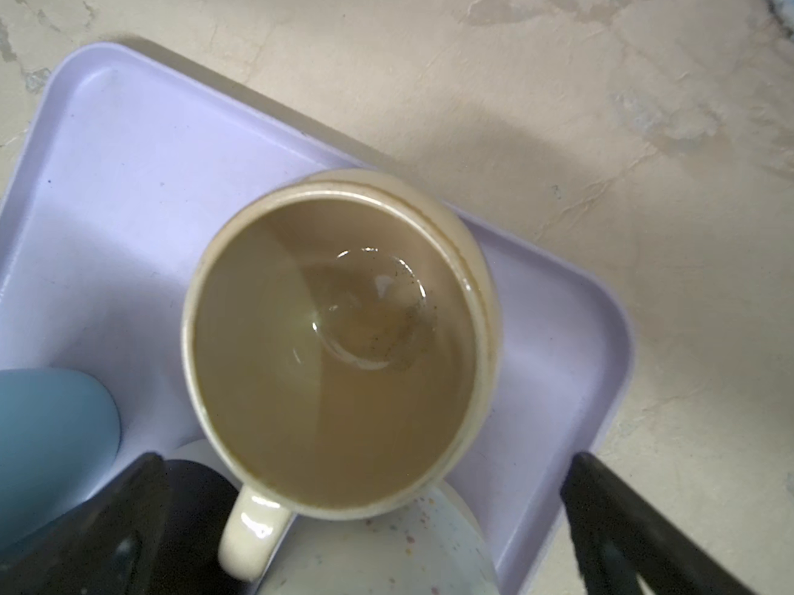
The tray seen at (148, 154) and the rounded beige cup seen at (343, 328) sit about 13 centimeters from each other.
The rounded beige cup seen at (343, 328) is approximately 9 centimeters in width.
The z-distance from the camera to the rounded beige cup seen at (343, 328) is 19 centimeters.
